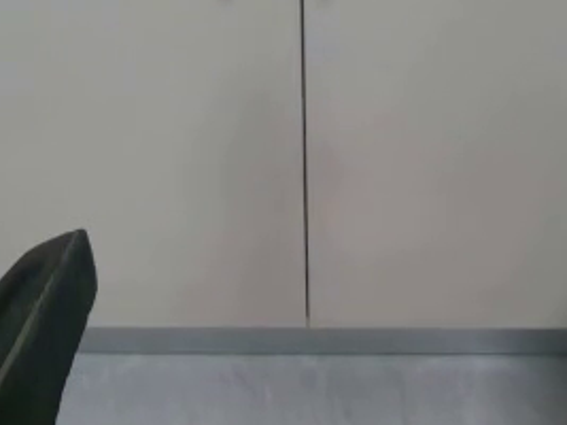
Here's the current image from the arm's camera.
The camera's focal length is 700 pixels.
| how much farther the point at <531, 349> is than the point at <376, 130> | 10.4 inches. |
| range offset the point at <508, 336> behind the point at <457, 71> | 11.6 inches. |
| camera range to the point at <1, 141> | 27.3 inches. |
| viewer distance to the point at <266, 168> | 28.0 inches. |
